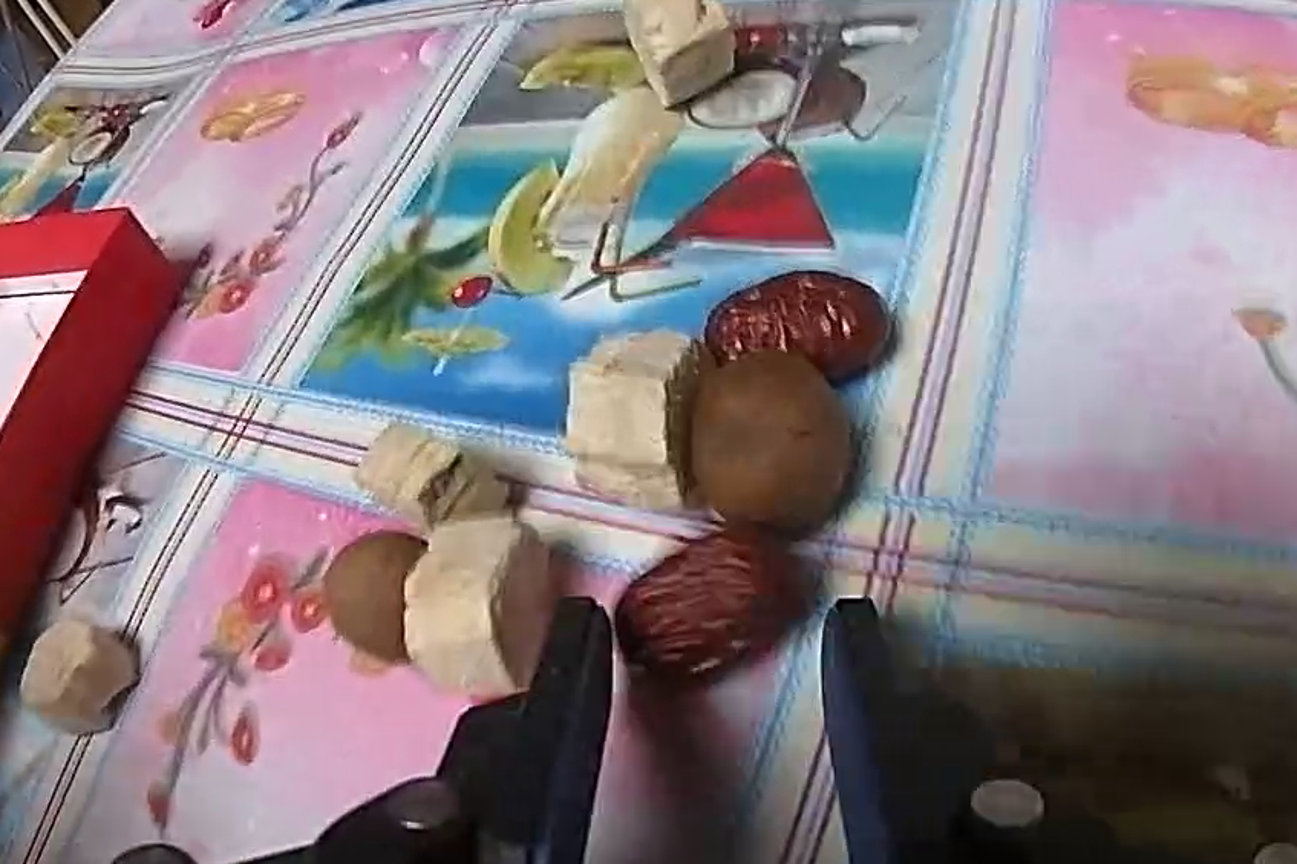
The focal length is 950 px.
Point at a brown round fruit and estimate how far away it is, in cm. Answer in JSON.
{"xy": [772, 440], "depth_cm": 12.8}
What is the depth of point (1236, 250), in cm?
14.6
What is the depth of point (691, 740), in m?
0.126
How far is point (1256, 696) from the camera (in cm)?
10.6
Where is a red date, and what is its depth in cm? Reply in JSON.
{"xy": [823, 316], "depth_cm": 14.8}
